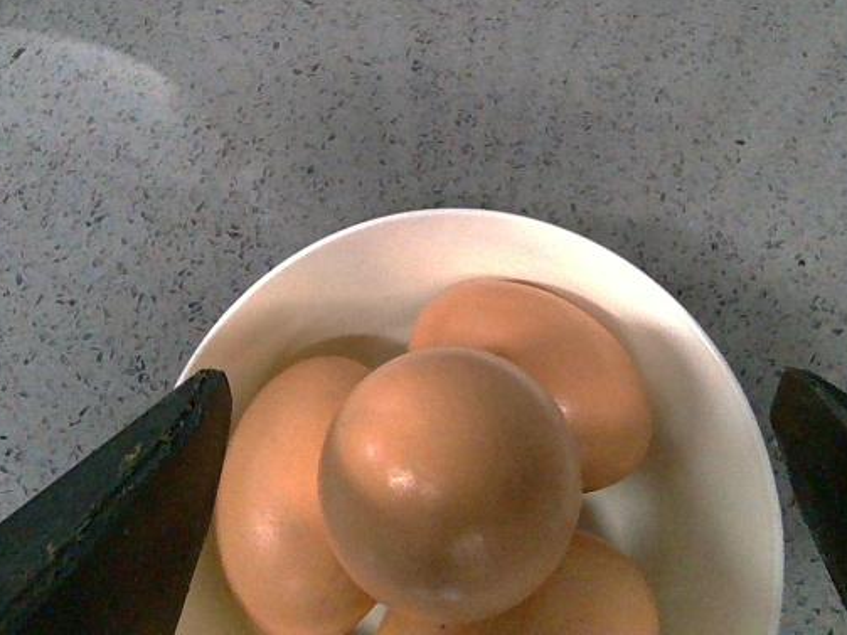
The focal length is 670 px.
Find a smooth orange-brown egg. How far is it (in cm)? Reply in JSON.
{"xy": [519, 322], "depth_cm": 13.5}
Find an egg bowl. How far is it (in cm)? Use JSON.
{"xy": [728, 541], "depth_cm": 11.9}
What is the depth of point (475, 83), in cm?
21.8
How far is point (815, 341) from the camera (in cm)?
17.4
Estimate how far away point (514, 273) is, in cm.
14.3
